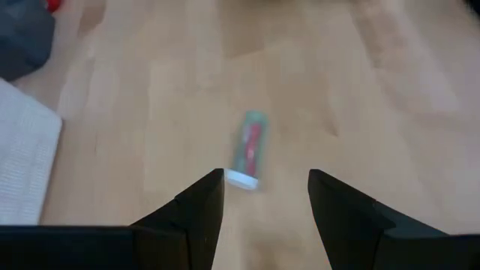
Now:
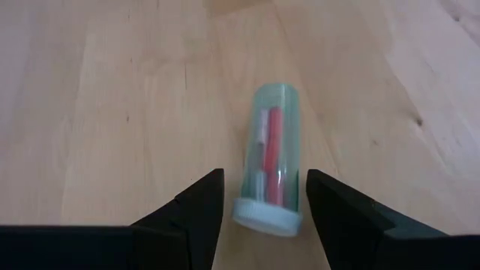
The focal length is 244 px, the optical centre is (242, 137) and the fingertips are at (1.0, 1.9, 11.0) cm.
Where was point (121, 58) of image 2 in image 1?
[171, 83]
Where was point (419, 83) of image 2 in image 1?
[341, 110]
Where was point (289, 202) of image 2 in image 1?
[254, 174]
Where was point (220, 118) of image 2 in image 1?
[225, 127]
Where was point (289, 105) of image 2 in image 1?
[260, 122]
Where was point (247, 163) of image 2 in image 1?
[236, 153]
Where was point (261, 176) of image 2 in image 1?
[242, 161]
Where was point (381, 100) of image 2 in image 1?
[316, 120]
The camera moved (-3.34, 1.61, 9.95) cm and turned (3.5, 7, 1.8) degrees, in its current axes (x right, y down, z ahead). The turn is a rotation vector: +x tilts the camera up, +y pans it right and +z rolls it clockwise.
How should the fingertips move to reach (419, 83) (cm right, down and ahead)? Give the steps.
In image 1: (341, 110)
Lens distortion: small
With the camera's turn undone = (341, 110) rotated by (-3.5, -7, -1.8) degrees = (307, 123)
Shift in x = 307 - 419 = -112 px
Pixels from centre = 307 - 242 = 65 px
Depth = (focal length * move right - pixels from centre * move ahead) / shift = (244 * (-3.34) - 65 * 9.95) / (-112) = (-814.96 - 646.75) / (-112) = -1461.71 / (-112) = 13.1 cm
Right of the camera ≈ 9.7 cm
Down from the camera ≈ -2.9 cm
From the fingertips = (right, down, depth) - fingertips = (9.7, -2.9, 13.1) - (1.0, 1.9, 11.0) = (8.7, -4.8, 2.1) cm
Would closing now pinch that exact spot? no
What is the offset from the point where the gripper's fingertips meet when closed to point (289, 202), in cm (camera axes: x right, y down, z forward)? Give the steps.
In image 1: (254, 174)
Lens distortion: small
With the camera's turn undone = (254, 174) rotated by (-3.5, -7, -1.8) degrees = (226, 190)
Shift in x = 226 - 289 = -63 px
Pixels from centre = 226 - 242 = -16 px
Depth = (focal length * move right - pixels from centre * move ahead) / shift = (244 * (-3.34) - (-16) * 9.95) / (-63) = (-814.96 - (-159.2)) / (-63) = -655.76 / (-63) = 10.4 cm
Right of the camera = (x - centre x) * depth / focal length = (289 - 242) * 10.4 / 244 = 2.0 cm
Down from the camera = (y - centre y) * depth / focal length = (202 - 137) * 10.4 / 244 = 2.8 cm
From the fingertips = (right, down, depth) - fingertips = (2.0, 2.8, 10.4) - (1.0, 1.9, 11.0) = (1.0, 0.9, -0.6) cm
Would closing now pinch that exact spot? yes
